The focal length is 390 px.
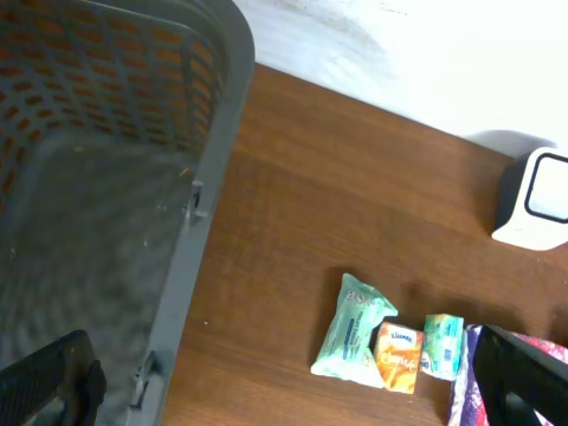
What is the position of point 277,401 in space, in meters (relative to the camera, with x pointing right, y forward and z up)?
(-0.008, 0.464, -0.229)

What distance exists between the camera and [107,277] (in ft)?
1.491

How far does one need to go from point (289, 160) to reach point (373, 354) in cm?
28.5

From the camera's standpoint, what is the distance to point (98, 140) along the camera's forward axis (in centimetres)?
49.4

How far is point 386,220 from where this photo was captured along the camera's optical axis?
1.785 ft

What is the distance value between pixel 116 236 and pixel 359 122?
37.6 centimetres

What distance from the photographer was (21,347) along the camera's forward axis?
1.389ft

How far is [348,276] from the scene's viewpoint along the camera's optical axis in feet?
1.640

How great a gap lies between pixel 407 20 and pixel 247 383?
0.471 metres

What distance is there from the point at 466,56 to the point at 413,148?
0.154 metres

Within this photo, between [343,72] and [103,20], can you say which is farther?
[343,72]

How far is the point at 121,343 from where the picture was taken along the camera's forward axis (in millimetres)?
436

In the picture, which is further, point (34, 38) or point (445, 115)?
point (445, 115)

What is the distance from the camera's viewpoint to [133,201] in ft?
1.579

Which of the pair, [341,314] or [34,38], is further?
[341,314]

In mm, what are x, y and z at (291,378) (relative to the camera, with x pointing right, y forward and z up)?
(10, 473, -204)

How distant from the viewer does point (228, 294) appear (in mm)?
493

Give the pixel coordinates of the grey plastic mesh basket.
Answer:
(38, 178)
